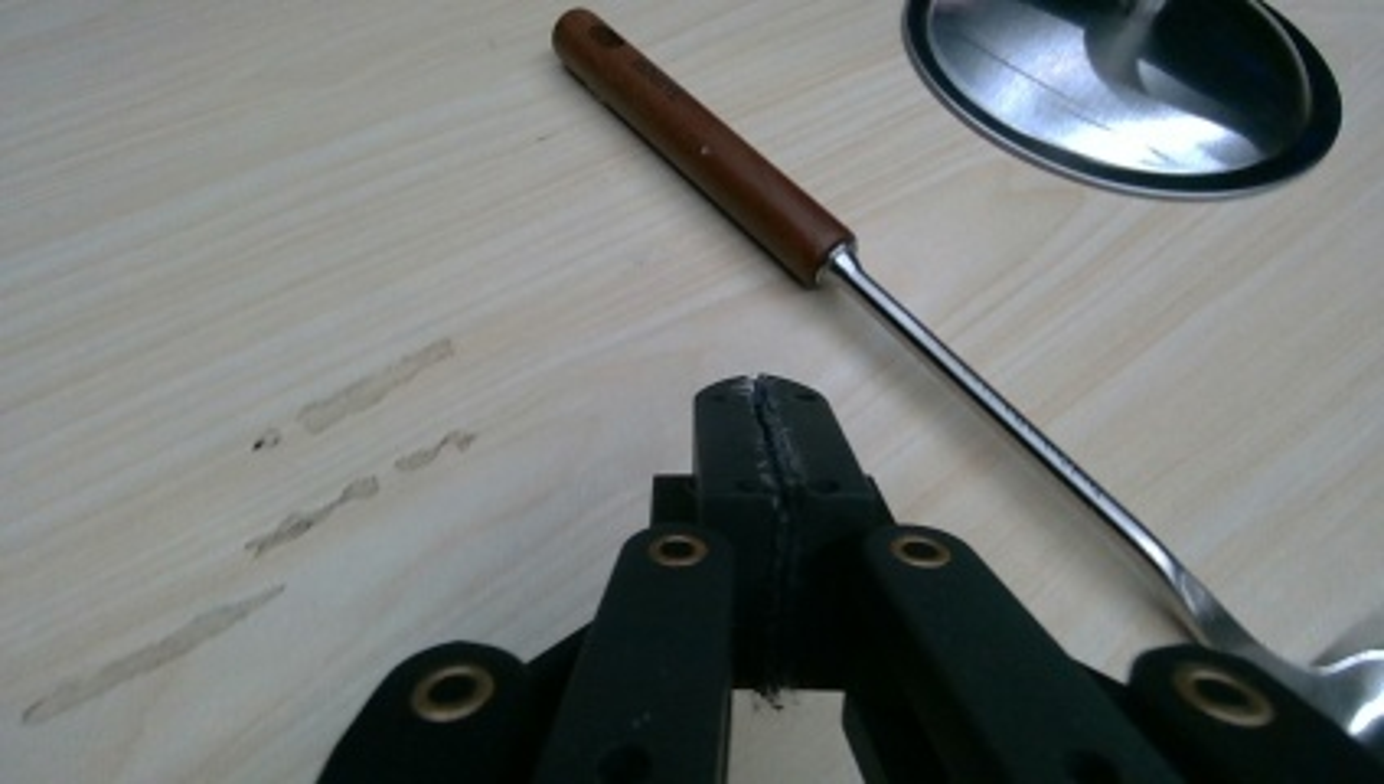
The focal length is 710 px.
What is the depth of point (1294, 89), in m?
0.239
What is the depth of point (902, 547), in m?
0.073
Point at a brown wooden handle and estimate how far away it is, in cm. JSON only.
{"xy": [781, 217], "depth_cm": 18.4}
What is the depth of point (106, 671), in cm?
13.7
